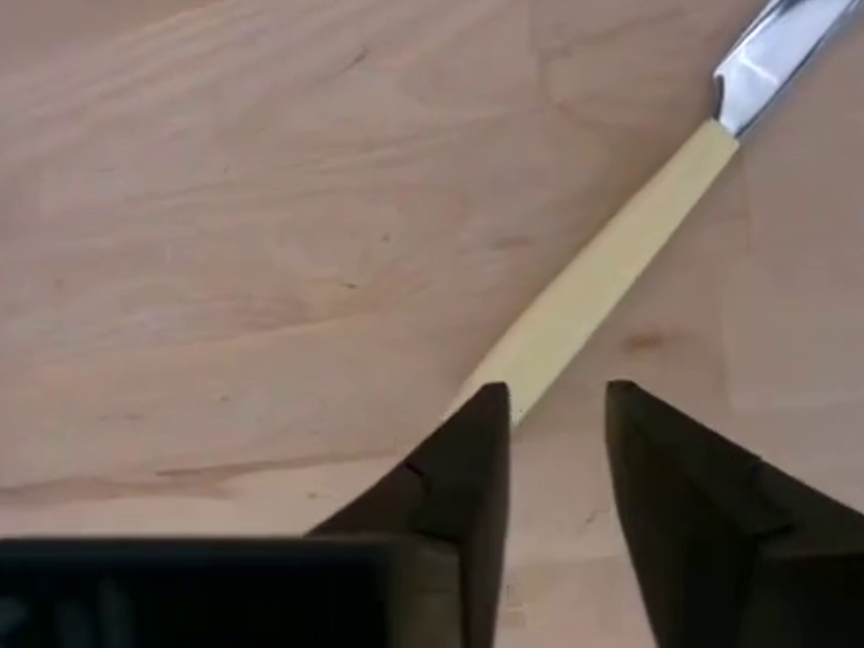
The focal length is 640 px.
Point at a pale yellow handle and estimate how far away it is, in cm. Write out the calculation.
Location: (550, 332)
Edges: (572, 261), (619, 300)
Size in pixels = sqrt((619 - 572)^2 + (300 - 261)^2) = 61 px
True size: about 1.7 cm
Depth = focal length * true size / size in pixels = 640 * 1.7 / 61 = 17.8 cm
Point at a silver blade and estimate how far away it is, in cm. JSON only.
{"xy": [798, 12], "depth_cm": 14.9}
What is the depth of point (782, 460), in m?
0.190
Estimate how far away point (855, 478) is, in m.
0.188
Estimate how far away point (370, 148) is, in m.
0.180
